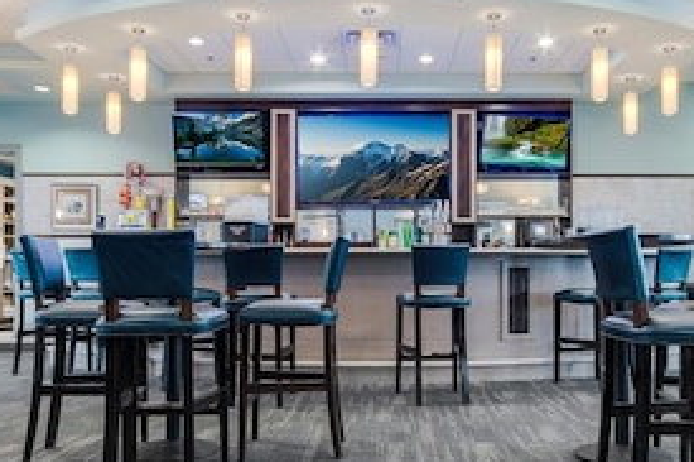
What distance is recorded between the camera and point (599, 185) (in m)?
9.81

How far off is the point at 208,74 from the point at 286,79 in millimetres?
1039

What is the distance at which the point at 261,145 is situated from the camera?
995 cm

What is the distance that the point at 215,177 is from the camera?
10.1m

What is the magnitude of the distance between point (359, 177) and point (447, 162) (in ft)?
4.06

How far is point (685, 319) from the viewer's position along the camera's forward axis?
259 cm

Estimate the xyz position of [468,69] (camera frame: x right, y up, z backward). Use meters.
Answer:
(1.62, 2.11, -9.32)

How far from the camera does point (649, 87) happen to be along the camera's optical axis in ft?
30.4

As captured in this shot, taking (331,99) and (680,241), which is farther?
(331,99)

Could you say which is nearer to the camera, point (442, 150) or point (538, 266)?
point (538, 266)

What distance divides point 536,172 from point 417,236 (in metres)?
4.00

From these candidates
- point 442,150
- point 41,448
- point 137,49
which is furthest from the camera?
point 442,150

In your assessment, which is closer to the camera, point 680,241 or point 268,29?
point 680,241

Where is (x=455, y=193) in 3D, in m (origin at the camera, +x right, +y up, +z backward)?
(1.52, 0.50, -9.69)

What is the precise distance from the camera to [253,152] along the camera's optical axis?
9.94m

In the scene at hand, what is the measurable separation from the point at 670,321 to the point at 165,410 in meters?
2.04

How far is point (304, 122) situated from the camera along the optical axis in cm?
988

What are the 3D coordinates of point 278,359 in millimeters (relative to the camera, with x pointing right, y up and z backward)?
(-408, -799, -4297)

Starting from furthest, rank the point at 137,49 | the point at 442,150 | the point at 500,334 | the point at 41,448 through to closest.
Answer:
the point at 442,150, the point at 137,49, the point at 500,334, the point at 41,448

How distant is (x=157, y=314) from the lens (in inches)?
124

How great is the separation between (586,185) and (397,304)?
5668 millimetres

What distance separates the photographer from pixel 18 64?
846 centimetres

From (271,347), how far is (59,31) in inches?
149
